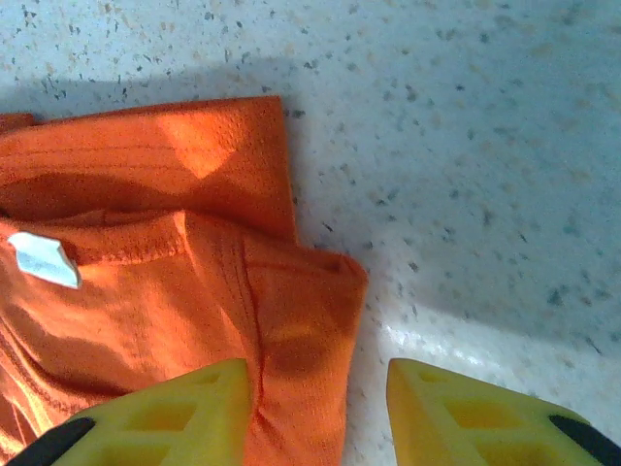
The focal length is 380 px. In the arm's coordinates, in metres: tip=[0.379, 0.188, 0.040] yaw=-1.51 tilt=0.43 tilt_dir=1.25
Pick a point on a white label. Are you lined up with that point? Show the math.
White label: at (43, 260)
Going straight down, the gripper lands at: (331, 357)
Offset right in the image: about -0.096 m
Offset up in the image: about 0.018 m
Image right, in the arm's axes = (cos(yaw), sin(yaw)) = (cos(-1.51), sin(-1.51)) = (0.061, -0.998)
Image up, in the arm's axes = (-sin(yaw), cos(yaw)) = (0.998, 0.061)
Move = offset right * image right + offset up * image up = -0.096 * (0.061, -0.998) + 0.018 * (0.998, 0.061) = (0.012, 0.097) m
Target = tip + move = (0.379, 0.188) + (0.012, 0.097) = (0.391, 0.285) m
Length of the move = sqrt(0.012^2 + 0.097^2) = 0.098 m
Lined up (within 0.02 m)? 0.098 >= 0.02, so no
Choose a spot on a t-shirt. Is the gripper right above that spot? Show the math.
T-shirt: at (147, 272)
Going straight down, the gripper lands at: (331, 357)
Offset right in the image: about -0.061 m
Offset up in the image: about 0.015 m
Image right, in the arm's axes = (cos(yaw), sin(yaw)) = (cos(-1.51), sin(-1.51)) = (0.061, -0.998)
Image up, in the arm's axes = (-sin(yaw), cos(yaw)) = (0.998, 0.061)
Move = offset right * image right + offset up * image up = -0.061 * (0.061, -0.998) + 0.015 * (0.998, 0.061) = (0.011, 0.062) m
Target = tip + move = (0.379, 0.188) + (0.011, 0.062) = (0.390, 0.250) m
Length of the move = sqrt(0.011^2 + 0.062^2) = 0.063 m
Lined up (within 0.02 m)? 0.063 >= 0.02, so no
